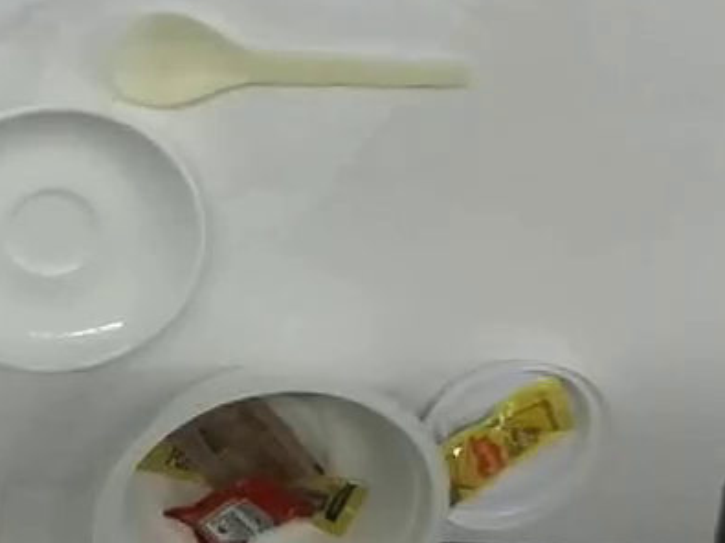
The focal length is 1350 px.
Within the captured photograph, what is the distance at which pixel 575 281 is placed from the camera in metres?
0.61

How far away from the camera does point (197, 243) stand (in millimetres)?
535

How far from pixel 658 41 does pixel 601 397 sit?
0.548ft

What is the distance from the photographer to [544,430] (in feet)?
2.10

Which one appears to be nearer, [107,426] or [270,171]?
[270,171]

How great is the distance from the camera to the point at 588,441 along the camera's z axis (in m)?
0.65

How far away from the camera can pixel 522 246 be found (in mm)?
593

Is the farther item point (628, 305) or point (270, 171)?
point (628, 305)

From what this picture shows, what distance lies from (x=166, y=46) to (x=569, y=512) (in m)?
0.32

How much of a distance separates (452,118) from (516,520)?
0.22m

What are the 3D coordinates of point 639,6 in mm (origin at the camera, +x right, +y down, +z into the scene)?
(102, -100, 550)

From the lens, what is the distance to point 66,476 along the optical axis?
0.59 meters

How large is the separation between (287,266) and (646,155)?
152 mm

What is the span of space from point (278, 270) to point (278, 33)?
0.10 metres

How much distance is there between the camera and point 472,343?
612 mm

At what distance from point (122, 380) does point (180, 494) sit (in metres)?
0.06

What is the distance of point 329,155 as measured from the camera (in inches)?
21.51

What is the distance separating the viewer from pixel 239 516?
0.60 m

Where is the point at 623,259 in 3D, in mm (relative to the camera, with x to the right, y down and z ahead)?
(108, -4, 609)

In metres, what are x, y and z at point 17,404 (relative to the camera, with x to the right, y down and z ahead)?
(-0.149, 0.058, 0.569)
